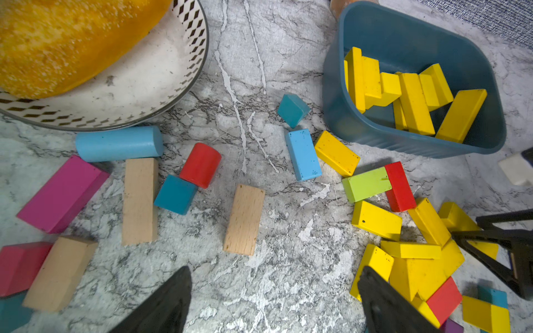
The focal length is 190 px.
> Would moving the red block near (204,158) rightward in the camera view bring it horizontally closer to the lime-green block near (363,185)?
yes
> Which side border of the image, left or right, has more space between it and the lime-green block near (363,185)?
left
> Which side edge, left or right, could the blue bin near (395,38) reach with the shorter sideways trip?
right
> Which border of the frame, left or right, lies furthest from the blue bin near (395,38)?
left
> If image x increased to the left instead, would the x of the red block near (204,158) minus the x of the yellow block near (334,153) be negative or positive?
positive
